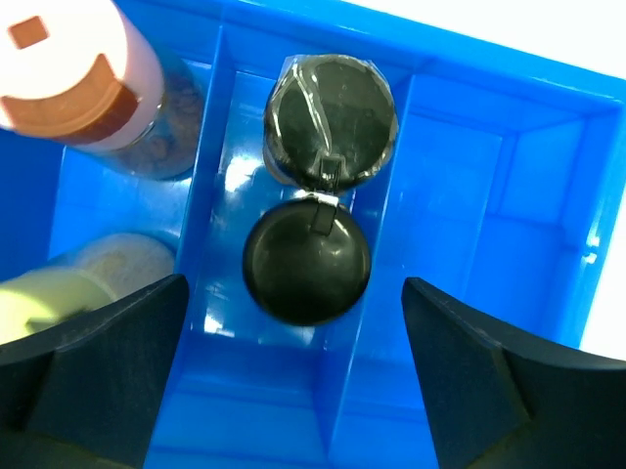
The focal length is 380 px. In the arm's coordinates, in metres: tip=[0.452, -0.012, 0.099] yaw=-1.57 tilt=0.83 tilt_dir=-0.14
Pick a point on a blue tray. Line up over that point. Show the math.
Blue tray: at (548, 195)
Where the gripper would land: (294, 284)
Gap right in the image ~ 0.124 m
Gap up in the image ~ 0.037 m
Image right, in the arm's axes = (cos(yaw), sin(yaw)) = (cos(-1.57), sin(-1.57)) = (0.001, -1.000)
Image up, in the arm's axes = (-sin(yaw), cos(yaw)) = (1.000, 0.001)
Move = gap right * image right + gap up * image up = 0.124 * (0.001, -1.000) + 0.037 * (1.000, 0.001) = (0.037, -0.124) m
Target = tip + move = (0.452, -0.012) + (0.037, -0.124) = (0.489, -0.136) m
Distance to move = sqrt(0.037**2 + (-0.124)**2) = 0.129 m
Lined up already (within 0.02 m)? 0.129 >= 0.02, so no
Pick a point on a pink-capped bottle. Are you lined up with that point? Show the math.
Pink-capped bottle: at (73, 68)
Where the gripper would land: (294, 284)
Gap right in the image ~ -0.064 m
Gap up in the image ~ 0.066 m
Image right, in the arm's axes = (cos(yaw), sin(yaw)) = (cos(-1.57), sin(-1.57)) = (0.001, -1.000)
Image up, in the arm's axes = (-sin(yaw), cos(yaw)) = (1.000, 0.001)
Move = gap right * image right + gap up * image up = -0.064 * (0.001, -1.000) + 0.066 * (1.000, 0.001) = (0.066, 0.064) m
Target = tip + move = (0.452, -0.012) + (0.066, 0.064) = (0.518, 0.052) m
Distance to move = sqrt(0.066**2 + 0.064**2) = 0.092 m
Lined up (within 0.02 m)? 0.092 >= 0.02, so no
